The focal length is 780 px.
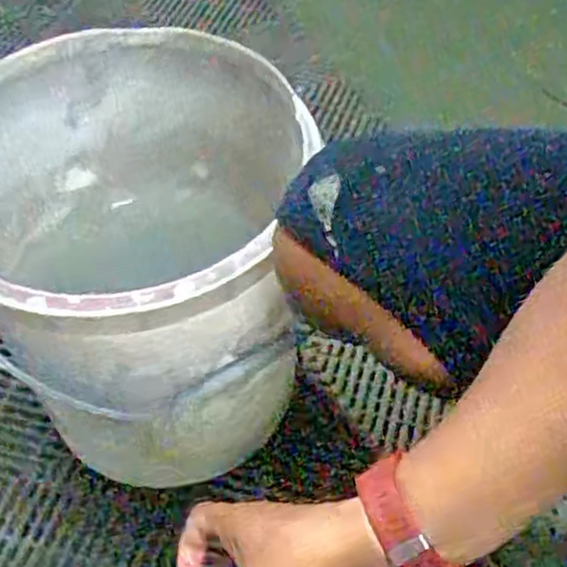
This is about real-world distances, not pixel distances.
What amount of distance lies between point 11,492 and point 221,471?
0.20m

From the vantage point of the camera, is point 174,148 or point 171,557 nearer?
point 171,557

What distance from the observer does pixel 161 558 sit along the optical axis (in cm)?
69.8

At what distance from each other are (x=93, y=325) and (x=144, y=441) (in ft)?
0.81

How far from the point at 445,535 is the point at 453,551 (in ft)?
0.04

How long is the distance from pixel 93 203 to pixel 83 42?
182 millimetres

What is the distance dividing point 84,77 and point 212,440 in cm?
34.9

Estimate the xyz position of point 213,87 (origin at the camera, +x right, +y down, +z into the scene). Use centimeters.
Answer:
(-6.5, -18.1, 72.9)

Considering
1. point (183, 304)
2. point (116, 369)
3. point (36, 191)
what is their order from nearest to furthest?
point (183, 304) → point (116, 369) → point (36, 191)

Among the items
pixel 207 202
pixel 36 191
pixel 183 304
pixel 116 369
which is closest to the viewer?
pixel 183 304

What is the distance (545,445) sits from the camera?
0.40 m

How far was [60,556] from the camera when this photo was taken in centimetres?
69.9

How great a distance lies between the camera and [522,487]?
1.322 feet

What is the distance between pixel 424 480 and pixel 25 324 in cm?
27.8

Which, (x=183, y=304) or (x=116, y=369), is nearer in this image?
(x=183, y=304)

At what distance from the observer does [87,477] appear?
2.484 ft

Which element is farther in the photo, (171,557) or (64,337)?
(171,557)

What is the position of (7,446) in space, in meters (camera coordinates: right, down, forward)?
(-0.276, 0.163, 0.770)

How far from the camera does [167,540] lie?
713mm

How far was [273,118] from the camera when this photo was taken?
79.0 centimetres

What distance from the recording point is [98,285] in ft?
2.83

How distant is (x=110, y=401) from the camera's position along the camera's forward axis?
0.58m

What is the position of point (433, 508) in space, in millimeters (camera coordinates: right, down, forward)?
(79, 120, 407)
